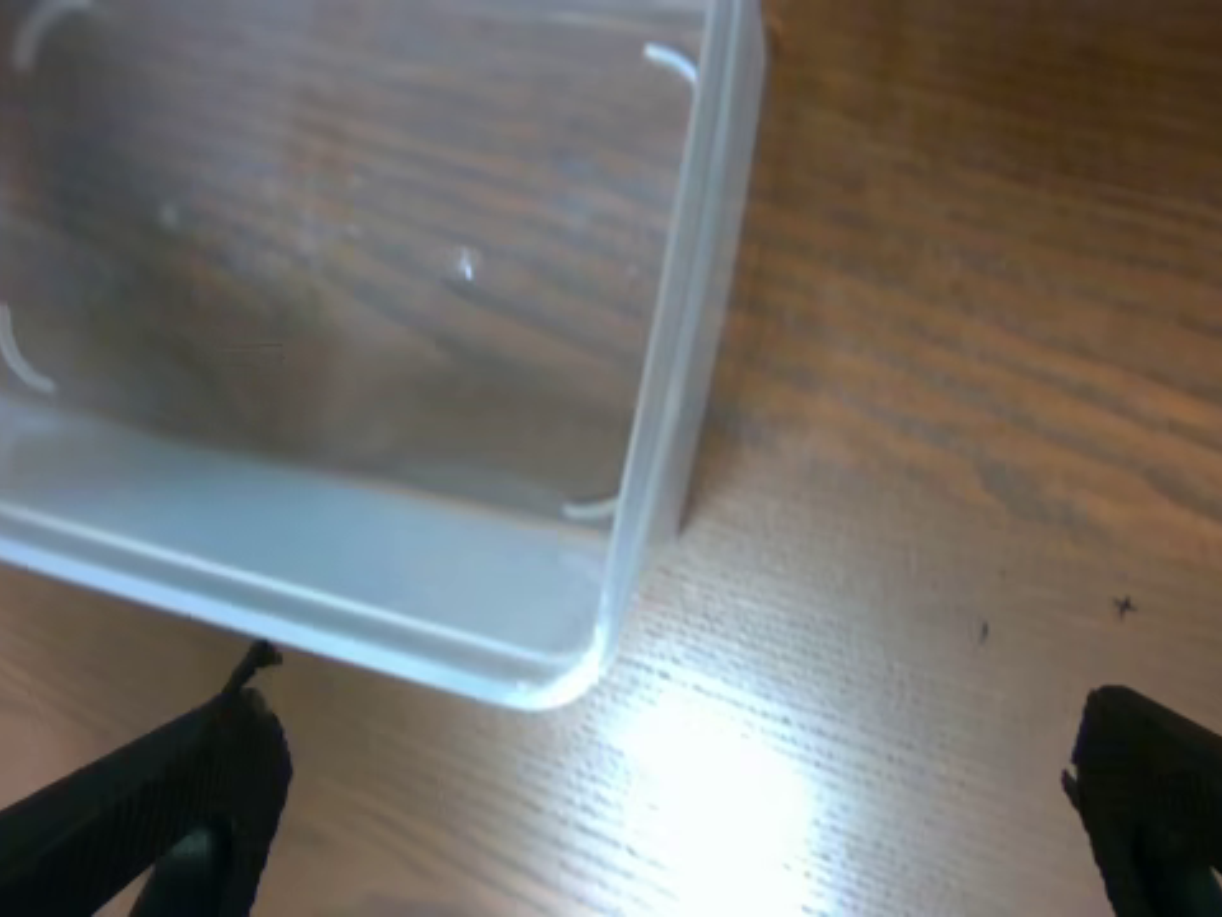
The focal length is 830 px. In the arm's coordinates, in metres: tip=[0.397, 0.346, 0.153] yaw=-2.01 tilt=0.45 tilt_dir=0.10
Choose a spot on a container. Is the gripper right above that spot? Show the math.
Container: pixel (304, 243)
Spot straight below the gripper: (804, 547)
Offset right in the image ≈ -0.174 m
Offset up in the image ≈ 0.100 m
Image right, in the arm's axes = (cos(yaw), sin(yaw)) = (cos(-2.01), sin(-2.01)) = (-0.425, -0.905)
Image up, in the arm's axes = (-sin(yaw), cos(yaw)) = (0.905, -0.425)
Move = offset right * image right + offset up * image up = -0.174 * (-0.425, -0.905) + 0.100 * (0.905, -0.425) = (0.164, 0.115) m
Target = tip + move = (0.397, 0.346) + (0.164, 0.115) = (0.561, 0.461) m
Distance to move = sqrt(0.164^2 + 0.115^2) = 0.200 m
Lined up (within 0.02 m)? 0.200 >= 0.02, so no
